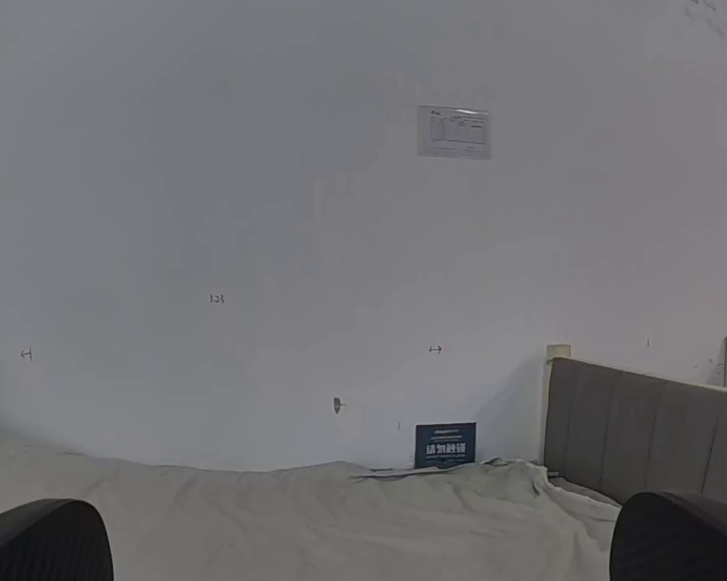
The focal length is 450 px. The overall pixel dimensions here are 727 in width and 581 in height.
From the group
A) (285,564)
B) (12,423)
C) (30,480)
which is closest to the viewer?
(285,564)

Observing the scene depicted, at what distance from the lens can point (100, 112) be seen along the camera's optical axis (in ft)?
3.947

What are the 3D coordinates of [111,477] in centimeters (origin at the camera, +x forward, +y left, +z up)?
(96.7, 63.0, -47.4)

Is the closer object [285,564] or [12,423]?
[285,564]

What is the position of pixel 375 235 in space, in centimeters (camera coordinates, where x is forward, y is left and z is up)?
(125.6, -3.2, 15.3)

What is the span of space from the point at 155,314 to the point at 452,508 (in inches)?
36.58

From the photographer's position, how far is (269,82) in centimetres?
124.6

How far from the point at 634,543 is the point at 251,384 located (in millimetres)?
1213

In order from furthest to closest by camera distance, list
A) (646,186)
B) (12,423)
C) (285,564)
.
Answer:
1. (646,186)
2. (12,423)
3. (285,564)

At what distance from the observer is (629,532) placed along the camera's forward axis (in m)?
0.079

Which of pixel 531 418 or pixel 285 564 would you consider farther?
pixel 531 418

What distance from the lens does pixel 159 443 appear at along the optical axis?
1182 millimetres

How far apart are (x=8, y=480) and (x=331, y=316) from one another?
0.952 metres

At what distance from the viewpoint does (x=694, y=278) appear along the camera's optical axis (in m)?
1.340

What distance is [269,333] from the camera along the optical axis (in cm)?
122.4

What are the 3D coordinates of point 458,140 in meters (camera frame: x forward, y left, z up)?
(1.284, -0.285, 0.446)

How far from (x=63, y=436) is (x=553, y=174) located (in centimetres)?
173.0

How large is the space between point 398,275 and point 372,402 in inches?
14.22

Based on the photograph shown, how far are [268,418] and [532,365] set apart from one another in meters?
0.779

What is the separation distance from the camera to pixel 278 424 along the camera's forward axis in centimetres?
121.4

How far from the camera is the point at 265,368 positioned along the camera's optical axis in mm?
1219

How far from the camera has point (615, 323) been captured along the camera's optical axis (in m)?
1.307
